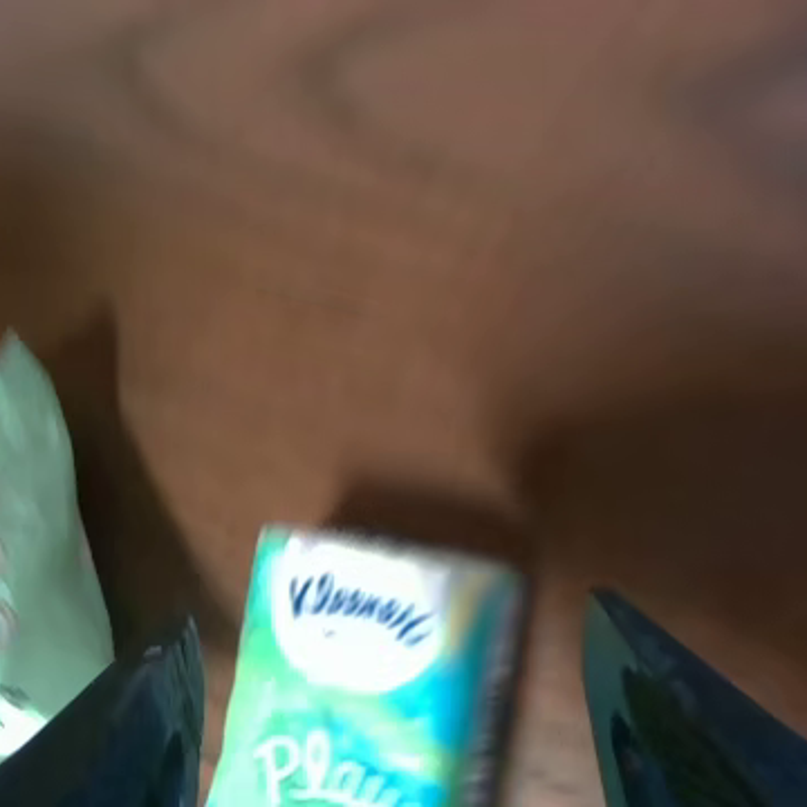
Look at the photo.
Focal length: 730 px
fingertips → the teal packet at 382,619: 0.04 metres
